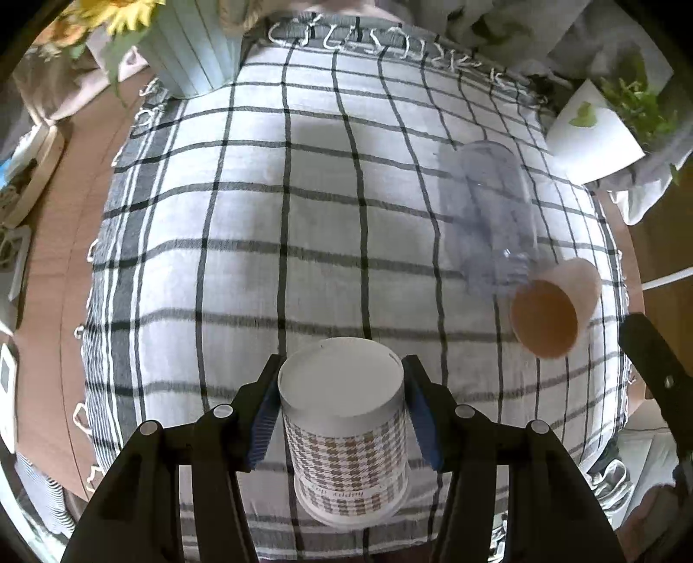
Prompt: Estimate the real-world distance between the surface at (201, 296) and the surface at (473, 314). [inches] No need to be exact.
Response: They're about 8 in apart.

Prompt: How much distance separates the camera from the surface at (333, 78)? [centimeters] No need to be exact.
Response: Estimated at 24 cm.

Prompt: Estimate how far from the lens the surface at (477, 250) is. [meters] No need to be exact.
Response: It's about 0.17 m away.

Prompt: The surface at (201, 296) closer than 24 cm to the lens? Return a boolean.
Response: true

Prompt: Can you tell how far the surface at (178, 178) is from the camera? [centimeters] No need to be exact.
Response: Roughly 19 cm.

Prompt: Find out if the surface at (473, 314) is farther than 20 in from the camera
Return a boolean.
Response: false

